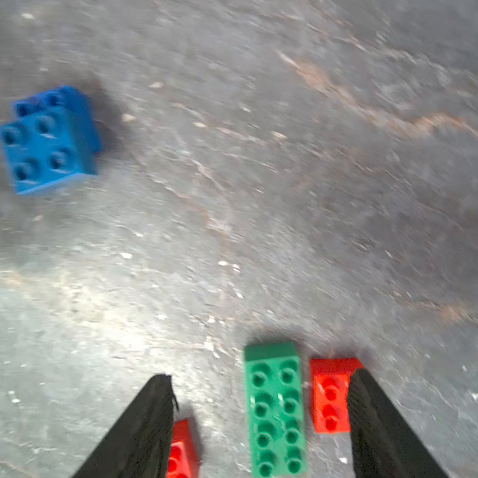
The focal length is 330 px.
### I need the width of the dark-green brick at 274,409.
31 millimeters

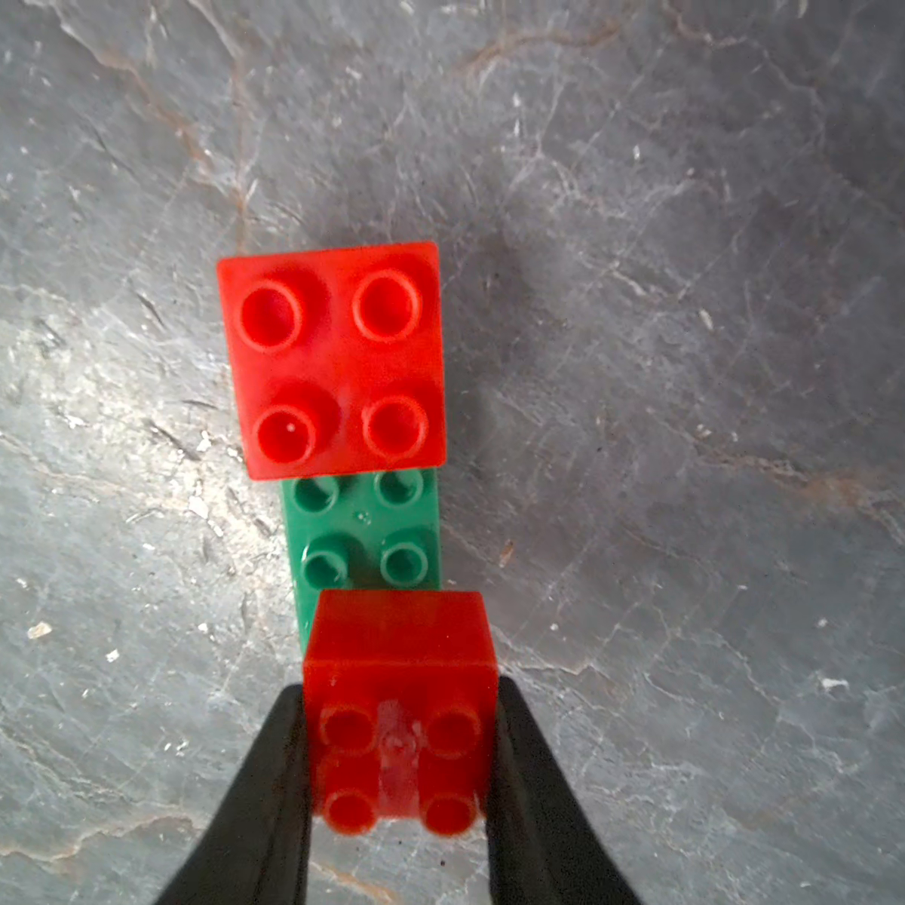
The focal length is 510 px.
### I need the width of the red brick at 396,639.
30 millimeters

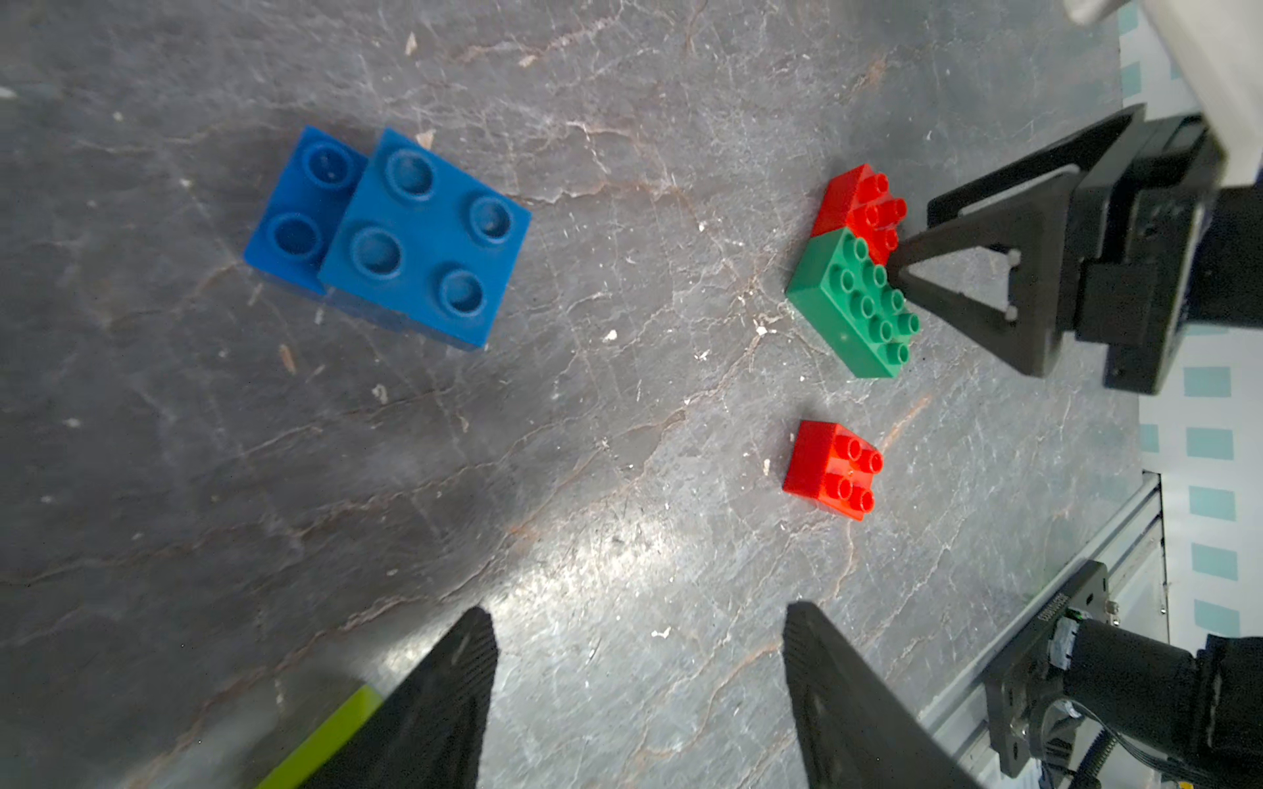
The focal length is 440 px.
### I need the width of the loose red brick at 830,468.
37 millimeters

